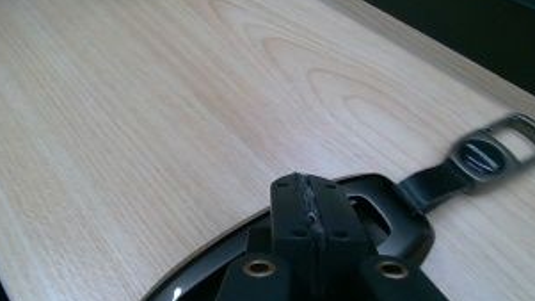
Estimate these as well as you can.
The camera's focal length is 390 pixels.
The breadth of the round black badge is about 0.015 m.
